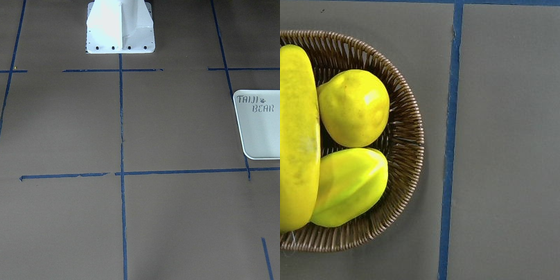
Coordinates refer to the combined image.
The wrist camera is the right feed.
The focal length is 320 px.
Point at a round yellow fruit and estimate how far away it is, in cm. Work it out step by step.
Position in the image: (353, 106)
Opposite edges: (338, 73), (372, 142)
Apparent size = sqrt((372 - 338)^2 + (142 - 73)^2) = 77 px
Physical size ≈ 7.4 cm
Depth = focal length * physical size / apparent size = 320 * 7.4 / 77 = 30.8 cm
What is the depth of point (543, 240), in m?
0.356
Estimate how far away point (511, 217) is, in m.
0.359
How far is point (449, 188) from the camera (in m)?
0.364
